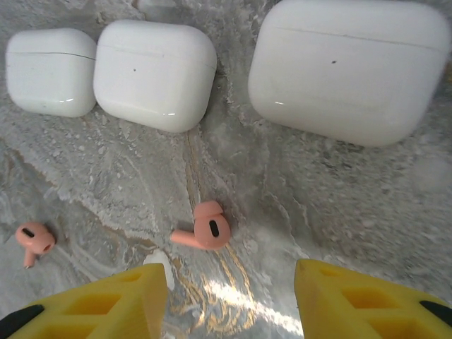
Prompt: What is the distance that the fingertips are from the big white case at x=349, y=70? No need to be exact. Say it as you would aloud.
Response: eight centimetres

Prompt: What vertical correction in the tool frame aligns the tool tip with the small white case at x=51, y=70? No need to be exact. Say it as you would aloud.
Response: up six centimetres

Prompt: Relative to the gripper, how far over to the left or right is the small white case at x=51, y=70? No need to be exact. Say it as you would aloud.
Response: left nine centimetres

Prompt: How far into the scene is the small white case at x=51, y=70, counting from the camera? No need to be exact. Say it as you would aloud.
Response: fourteen centimetres

